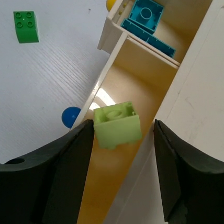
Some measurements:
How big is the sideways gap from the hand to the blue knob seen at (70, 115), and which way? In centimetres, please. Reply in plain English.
The lateral shift required before the jaws line up with the blue knob seen at (70, 115) is 4.5cm left.
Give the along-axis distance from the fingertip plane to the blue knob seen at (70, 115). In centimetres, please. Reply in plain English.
Ignoring sideways offset, the blue knob seen at (70, 115) is ahead of the fingertips along the gripper's pointing direction by 1.8cm.
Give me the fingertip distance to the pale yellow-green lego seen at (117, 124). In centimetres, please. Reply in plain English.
The distance from the fingertips to the pale yellow-green lego seen at (117, 124) is 1.3cm.
